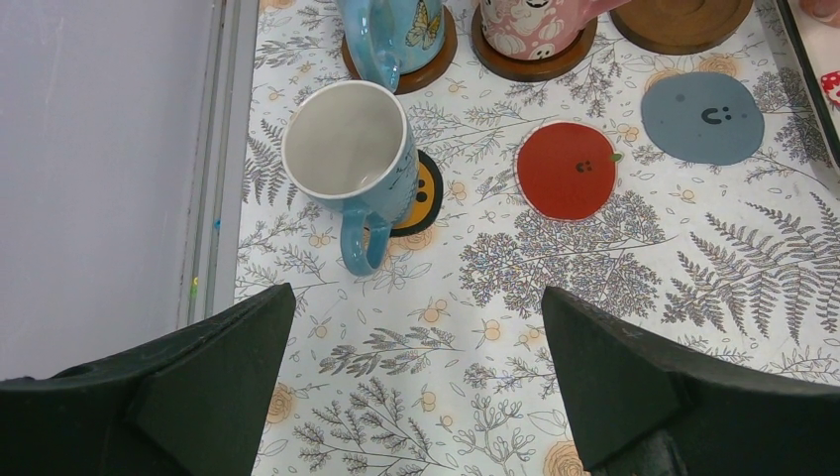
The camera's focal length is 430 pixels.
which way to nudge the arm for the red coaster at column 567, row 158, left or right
Right.

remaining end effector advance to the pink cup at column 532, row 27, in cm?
About 25.4 centimeters.

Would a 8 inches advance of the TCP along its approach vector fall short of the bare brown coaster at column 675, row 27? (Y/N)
Y.

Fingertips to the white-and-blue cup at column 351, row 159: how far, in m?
About 0.204 meters.

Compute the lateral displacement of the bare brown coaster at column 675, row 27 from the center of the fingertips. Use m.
Right by 0.214 meters.

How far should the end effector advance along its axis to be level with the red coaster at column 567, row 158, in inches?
About 7.6 inches.

